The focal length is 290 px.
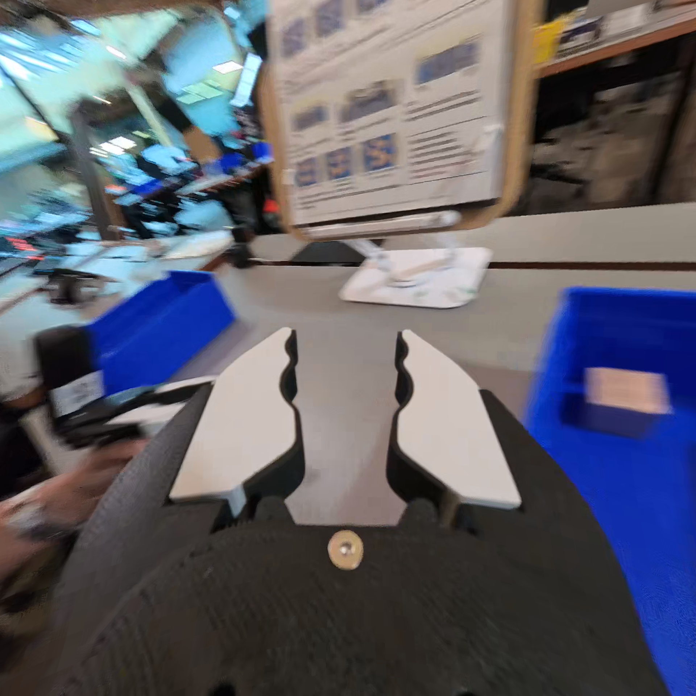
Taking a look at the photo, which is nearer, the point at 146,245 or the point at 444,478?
the point at 444,478

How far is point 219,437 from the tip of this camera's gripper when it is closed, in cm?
8.3

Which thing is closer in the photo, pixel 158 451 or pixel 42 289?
pixel 158 451

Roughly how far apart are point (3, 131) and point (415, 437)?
7336mm

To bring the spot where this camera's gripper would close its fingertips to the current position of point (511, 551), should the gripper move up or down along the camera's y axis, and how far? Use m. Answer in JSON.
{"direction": "down", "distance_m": 0.045}

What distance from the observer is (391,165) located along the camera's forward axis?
13.51 inches

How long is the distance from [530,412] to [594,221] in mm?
459

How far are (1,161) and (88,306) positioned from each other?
19.970ft

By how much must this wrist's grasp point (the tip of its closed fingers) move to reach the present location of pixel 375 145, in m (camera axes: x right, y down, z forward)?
(0.033, -0.232, 0.199)

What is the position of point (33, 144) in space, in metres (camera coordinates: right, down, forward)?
(-4.887, -3.163, 4.538)

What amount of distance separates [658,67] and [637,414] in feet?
5.235

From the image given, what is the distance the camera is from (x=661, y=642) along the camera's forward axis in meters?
0.166

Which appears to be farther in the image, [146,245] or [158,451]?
[146,245]

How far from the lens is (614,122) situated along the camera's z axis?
8.120 feet

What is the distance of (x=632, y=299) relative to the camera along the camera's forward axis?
0.226 m

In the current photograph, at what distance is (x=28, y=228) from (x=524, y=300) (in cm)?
677.7

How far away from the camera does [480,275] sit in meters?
0.459

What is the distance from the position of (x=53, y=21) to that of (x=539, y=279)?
23.087 feet

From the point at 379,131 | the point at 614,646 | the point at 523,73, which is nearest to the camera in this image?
the point at 614,646

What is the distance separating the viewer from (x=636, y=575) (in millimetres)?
187

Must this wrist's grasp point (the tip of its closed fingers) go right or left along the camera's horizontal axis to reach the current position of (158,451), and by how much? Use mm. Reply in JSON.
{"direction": "left", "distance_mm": 46}

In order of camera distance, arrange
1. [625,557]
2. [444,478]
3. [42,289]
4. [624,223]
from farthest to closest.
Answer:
[42,289], [624,223], [625,557], [444,478]

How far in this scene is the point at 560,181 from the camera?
6.041ft

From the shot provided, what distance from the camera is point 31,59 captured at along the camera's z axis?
4.217 meters

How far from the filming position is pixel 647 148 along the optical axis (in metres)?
1.993

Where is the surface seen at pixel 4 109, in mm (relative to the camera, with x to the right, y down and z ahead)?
(-4971, -3453, 4231)

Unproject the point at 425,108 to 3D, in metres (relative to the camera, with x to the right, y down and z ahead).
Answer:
(0.081, -0.250, 0.306)
